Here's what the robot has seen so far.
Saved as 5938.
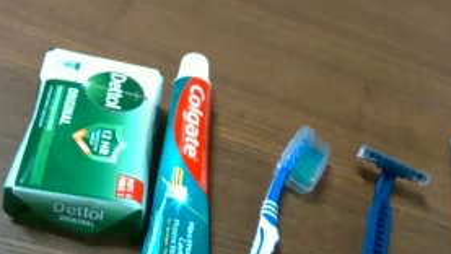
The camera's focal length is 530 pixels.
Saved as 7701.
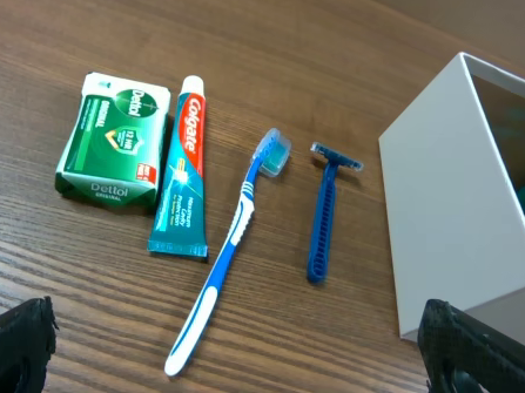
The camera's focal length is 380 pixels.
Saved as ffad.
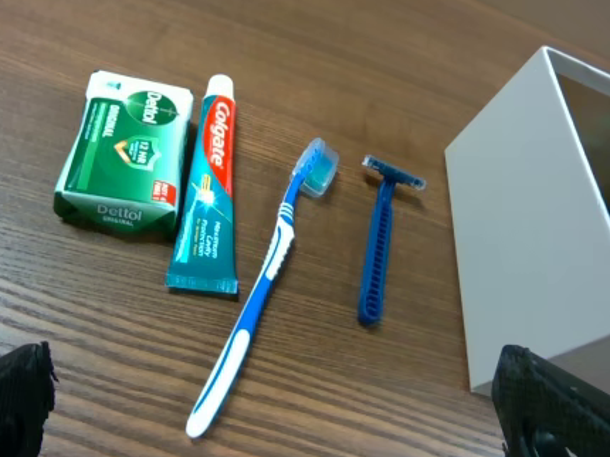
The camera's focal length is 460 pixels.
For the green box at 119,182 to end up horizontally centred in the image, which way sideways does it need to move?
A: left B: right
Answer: B
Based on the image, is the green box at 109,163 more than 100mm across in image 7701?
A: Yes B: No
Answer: B
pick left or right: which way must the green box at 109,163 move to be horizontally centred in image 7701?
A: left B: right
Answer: B
